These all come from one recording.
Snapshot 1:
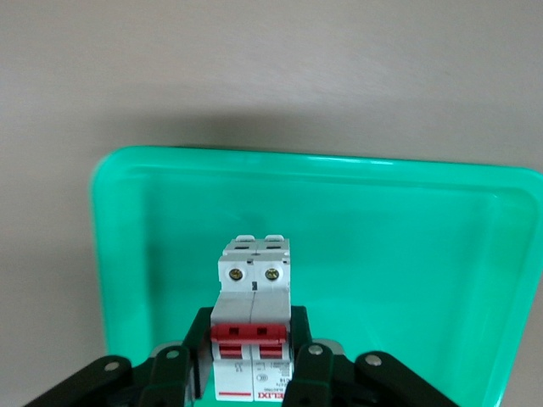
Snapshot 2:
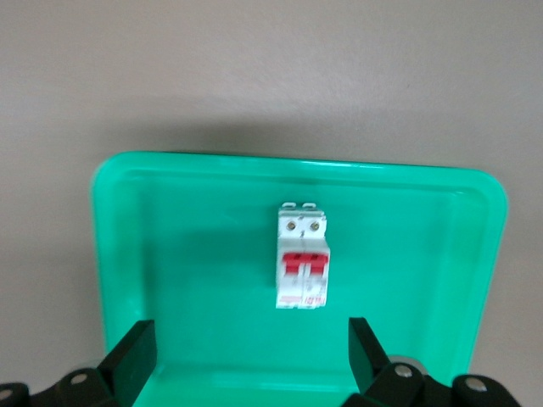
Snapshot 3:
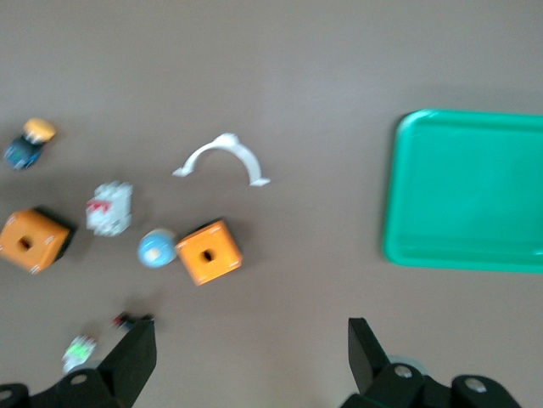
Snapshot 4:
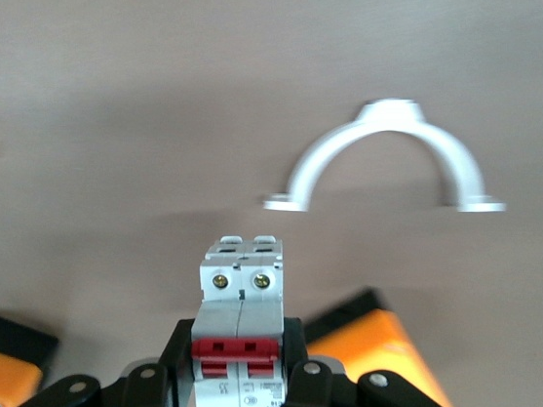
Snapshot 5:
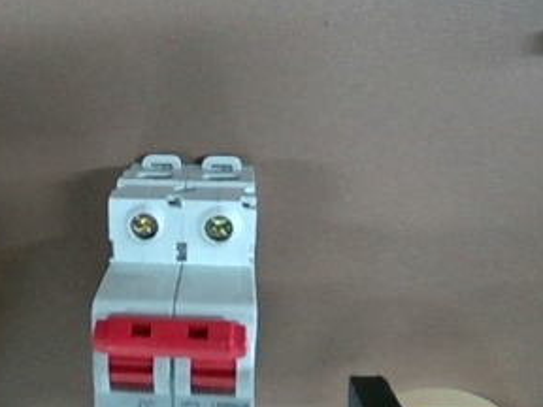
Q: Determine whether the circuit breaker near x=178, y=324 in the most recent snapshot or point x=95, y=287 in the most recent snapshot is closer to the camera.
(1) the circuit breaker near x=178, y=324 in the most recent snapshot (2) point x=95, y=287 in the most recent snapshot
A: (1)
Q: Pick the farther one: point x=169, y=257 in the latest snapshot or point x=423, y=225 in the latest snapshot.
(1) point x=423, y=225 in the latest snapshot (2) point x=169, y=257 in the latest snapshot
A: (1)
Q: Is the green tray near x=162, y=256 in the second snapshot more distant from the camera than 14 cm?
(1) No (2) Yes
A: (2)
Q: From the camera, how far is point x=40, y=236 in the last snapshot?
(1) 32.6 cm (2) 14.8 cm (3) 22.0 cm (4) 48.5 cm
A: (3)
